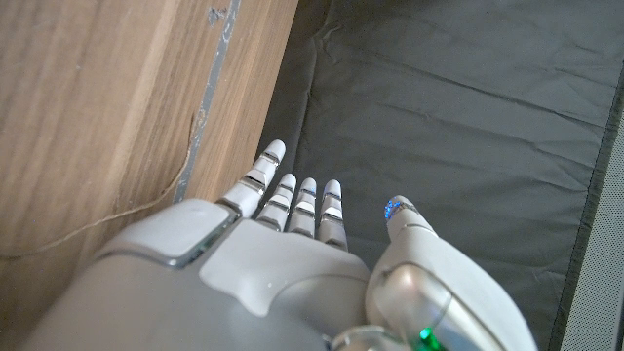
Q1. Okay, pixel column 159, row 140 versus pixel column 299, row 86: which one's closer to the camera?
A1. Pixel column 159, row 140.

Q2. Okay, pixel column 195, row 189 versus pixel column 303, row 103: which one's closer to the camera?
A2. Pixel column 195, row 189.

Q3. Okay, pixel column 452, row 33 versus pixel column 229, row 116: which one's closer to the camera?
A3. Pixel column 229, row 116.

